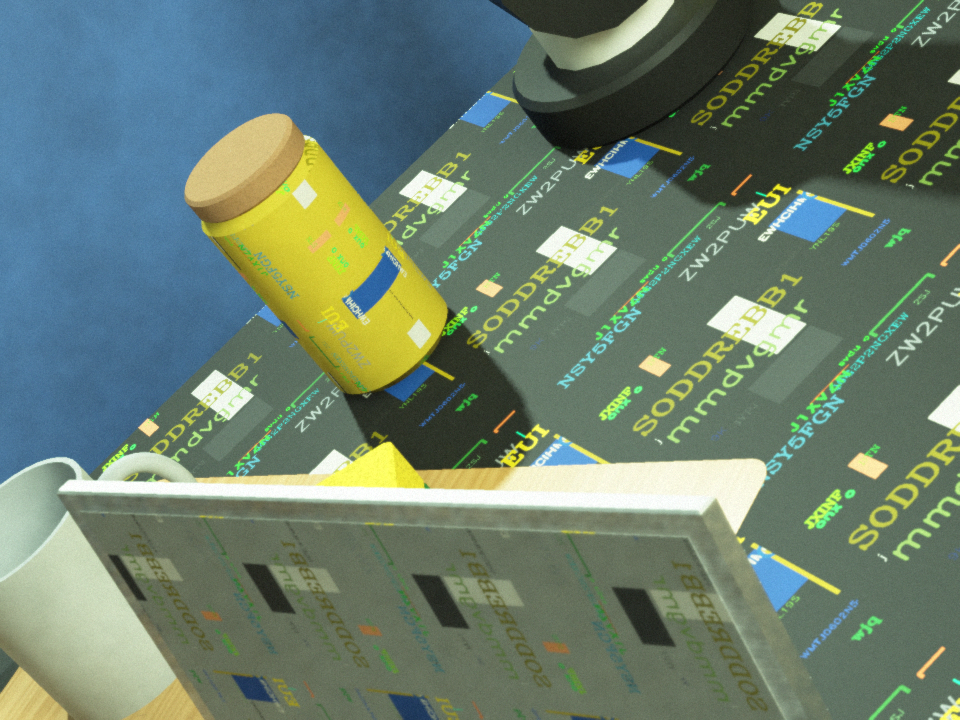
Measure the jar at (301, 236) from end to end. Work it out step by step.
Physical size ≈ 15.3 cm
Opposite edges: (221, 140), (413, 370)
Apparent size = √((413 − 221)² + (370 − 140)²) = 300 px
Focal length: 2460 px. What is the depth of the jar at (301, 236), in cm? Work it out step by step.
Depth = focal length × physical size ÷ apparent size = 2460 × 15.3 ÷ 300 = 125.5 cm
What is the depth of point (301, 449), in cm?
128.6
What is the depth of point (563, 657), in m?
0.775
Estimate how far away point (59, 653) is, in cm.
117.2
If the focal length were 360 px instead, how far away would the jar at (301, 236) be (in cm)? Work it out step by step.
Depth = focal length × physical size ÷ apparent size = 360 × 15.3 ÷ 300 = 18.4 cm
